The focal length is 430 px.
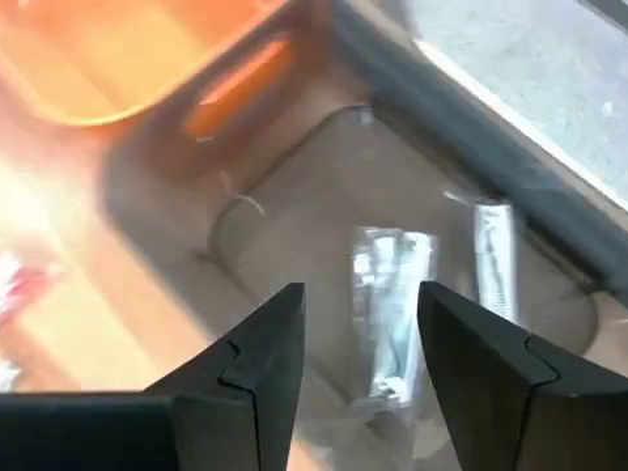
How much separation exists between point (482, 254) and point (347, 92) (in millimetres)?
116

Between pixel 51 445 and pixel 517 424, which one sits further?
pixel 517 424

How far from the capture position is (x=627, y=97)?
1112 millimetres

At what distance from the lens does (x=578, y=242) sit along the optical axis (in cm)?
19.4

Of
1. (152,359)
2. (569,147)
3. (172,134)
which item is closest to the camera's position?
(172,134)

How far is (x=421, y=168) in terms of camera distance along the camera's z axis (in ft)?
0.74

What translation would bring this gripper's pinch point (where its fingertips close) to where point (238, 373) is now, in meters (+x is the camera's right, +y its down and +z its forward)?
(-0.026, 0.002, -0.046)

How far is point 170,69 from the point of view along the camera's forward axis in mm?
256

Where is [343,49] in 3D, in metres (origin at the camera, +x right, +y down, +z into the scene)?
(0.016, -0.101, 0.230)

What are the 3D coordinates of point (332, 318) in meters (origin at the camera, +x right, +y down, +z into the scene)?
(0.009, 0.041, 0.209)

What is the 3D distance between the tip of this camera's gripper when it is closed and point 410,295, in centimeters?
9.9

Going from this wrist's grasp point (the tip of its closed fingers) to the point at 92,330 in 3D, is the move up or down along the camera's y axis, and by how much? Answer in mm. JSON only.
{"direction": "down", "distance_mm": 29}

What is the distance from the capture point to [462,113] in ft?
0.69

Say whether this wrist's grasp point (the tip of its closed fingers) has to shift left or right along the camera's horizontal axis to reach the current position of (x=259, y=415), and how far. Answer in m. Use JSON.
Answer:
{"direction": "left", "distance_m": 0.023}

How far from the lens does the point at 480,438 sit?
7.3 cm

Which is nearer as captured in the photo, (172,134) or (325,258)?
(172,134)

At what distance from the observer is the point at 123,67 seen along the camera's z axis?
259 millimetres

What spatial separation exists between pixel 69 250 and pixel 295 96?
0.15 meters

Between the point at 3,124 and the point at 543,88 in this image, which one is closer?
the point at 3,124

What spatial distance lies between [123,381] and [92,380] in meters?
0.02

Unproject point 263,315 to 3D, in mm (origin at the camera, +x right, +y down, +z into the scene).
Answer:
(-10, 16, 84)

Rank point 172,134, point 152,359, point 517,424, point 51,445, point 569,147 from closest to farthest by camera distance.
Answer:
1. point 51,445
2. point 517,424
3. point 172,134
4. point 152,359
5. point 569,147

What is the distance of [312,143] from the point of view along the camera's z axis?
235 millimetres

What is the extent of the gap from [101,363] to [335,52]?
20.1 centimetres

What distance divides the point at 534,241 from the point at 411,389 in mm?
95

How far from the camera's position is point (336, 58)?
0.767 ft

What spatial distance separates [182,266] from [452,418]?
0.555 feet
